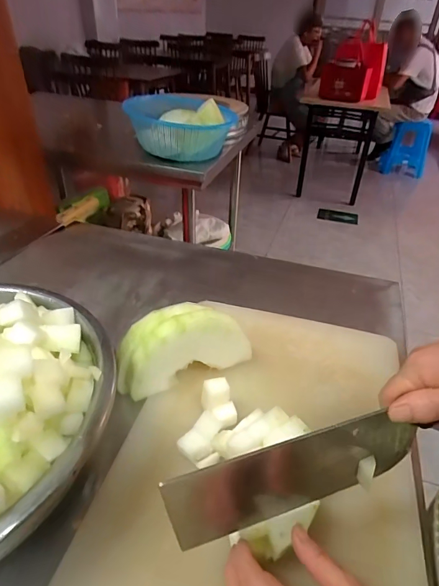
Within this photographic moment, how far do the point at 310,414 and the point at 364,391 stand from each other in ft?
0.260

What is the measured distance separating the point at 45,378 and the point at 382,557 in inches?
13.64

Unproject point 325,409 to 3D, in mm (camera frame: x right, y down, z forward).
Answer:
(129, 141, 458)

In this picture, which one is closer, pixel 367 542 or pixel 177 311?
pixel 367 542

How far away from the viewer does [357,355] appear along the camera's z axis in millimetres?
531

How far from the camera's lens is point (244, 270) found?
28.63 inches

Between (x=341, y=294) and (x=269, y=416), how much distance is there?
1.133 ft

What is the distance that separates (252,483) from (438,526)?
0.180 m

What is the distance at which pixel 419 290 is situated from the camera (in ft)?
7.569

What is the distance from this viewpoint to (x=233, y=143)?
5.167ft

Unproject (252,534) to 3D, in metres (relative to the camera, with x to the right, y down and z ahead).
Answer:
(0.028, 0.201, 0.315)

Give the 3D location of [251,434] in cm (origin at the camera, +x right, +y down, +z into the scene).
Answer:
(3.2, 14.2, 38.1)

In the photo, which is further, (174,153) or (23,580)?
(174,153)

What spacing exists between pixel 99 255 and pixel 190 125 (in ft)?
1.882

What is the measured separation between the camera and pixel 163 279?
707 mm

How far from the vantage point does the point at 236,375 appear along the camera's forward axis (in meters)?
0.495

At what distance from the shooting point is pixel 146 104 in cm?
135.5

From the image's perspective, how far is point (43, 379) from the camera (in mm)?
337

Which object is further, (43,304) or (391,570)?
(43,304)

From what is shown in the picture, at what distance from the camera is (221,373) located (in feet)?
1.639

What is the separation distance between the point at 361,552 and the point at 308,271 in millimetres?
478

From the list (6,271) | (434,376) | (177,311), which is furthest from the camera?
(6,271)

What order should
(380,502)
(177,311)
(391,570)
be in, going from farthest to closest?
(177,311)
(380,502)
(391,570)
